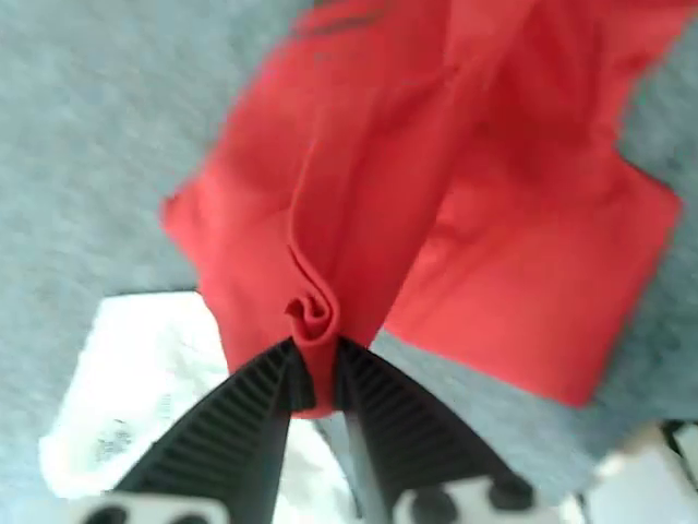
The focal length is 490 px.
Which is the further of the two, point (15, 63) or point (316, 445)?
point (15, 63)

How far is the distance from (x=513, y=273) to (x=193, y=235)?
155 millimetres

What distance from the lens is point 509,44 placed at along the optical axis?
0.658ft

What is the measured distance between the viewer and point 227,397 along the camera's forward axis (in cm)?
10.3

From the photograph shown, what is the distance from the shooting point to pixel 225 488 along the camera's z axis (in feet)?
0.265

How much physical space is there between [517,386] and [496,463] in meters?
0.173

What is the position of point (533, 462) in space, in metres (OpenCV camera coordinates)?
(0.095, 0.101, 0.251)

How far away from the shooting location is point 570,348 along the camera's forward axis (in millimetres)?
217

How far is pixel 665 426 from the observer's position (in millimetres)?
233

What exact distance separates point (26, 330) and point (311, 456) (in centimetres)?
21.7

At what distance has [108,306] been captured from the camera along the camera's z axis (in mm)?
307

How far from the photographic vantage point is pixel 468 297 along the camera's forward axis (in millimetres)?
226

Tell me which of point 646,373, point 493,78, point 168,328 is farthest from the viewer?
point 168,328

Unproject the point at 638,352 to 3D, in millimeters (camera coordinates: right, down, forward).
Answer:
(136, 42, 231)

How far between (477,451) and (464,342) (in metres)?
0.146

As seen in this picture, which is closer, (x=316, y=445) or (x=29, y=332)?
(x=316, y=445)

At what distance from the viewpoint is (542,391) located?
0.234m

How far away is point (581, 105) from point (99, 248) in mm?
281

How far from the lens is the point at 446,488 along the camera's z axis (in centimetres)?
7.6

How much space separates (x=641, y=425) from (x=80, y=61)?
0.367m

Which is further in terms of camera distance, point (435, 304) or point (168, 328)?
point (168, 328)

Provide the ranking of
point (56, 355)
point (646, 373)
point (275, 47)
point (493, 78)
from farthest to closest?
point (56, 355), point (275, 47), point (646, 373), point (493, 78)

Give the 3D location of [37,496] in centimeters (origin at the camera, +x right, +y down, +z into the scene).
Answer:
(-22.7, 17.1, 36.0)
